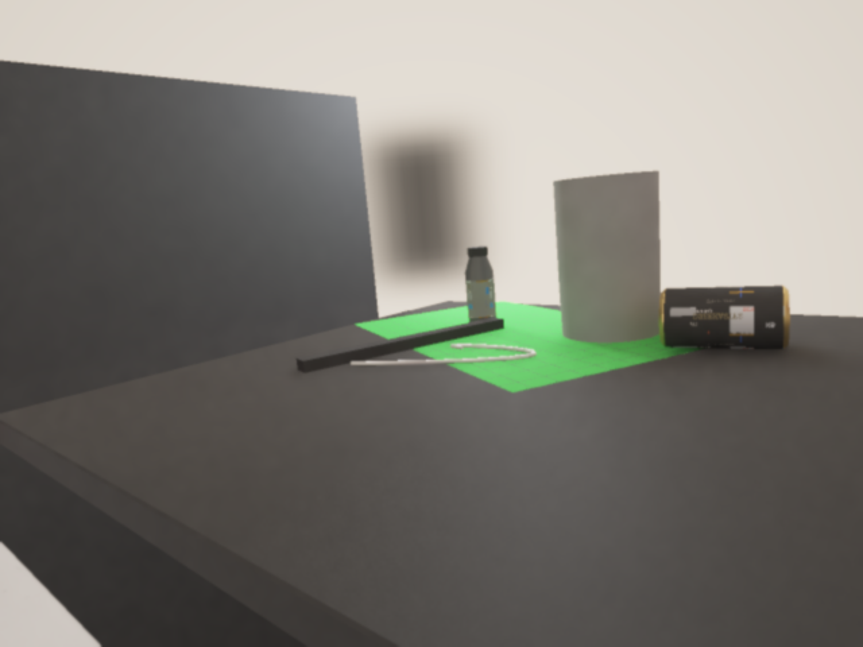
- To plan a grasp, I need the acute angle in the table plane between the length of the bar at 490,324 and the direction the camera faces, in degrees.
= 58
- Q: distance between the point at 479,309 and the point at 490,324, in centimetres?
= 4.0
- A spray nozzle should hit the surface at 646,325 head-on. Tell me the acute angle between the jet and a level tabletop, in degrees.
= 1
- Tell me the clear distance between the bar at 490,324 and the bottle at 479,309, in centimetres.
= 0.6
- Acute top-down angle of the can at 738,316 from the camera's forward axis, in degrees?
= 63
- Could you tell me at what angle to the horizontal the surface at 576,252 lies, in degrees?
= 90
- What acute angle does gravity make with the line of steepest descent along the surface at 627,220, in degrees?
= 0
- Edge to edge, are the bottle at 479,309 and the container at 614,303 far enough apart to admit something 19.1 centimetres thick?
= No
